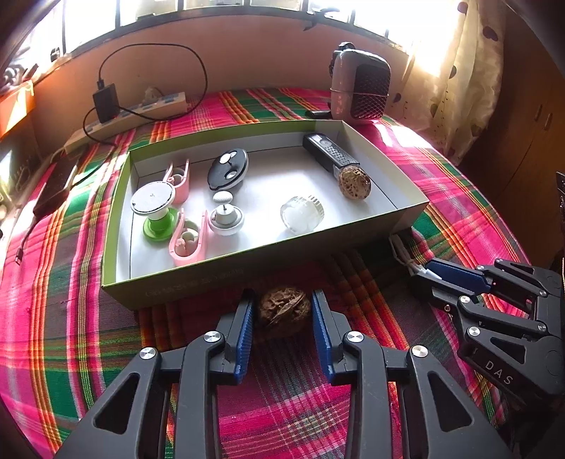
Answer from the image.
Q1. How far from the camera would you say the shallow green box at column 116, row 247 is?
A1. about 0.112m

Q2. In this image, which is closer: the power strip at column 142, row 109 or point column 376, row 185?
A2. point column 376, row 185

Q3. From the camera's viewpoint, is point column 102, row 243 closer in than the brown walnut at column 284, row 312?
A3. no

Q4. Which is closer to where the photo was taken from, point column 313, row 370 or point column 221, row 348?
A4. point column 221, row 348

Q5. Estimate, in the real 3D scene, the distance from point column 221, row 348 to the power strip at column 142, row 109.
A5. about 0.398m

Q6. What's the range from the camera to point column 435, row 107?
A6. about 0.485m

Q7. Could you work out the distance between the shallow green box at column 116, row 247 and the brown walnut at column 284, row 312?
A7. about 0.113m

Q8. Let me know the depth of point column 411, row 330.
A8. about 0.123m

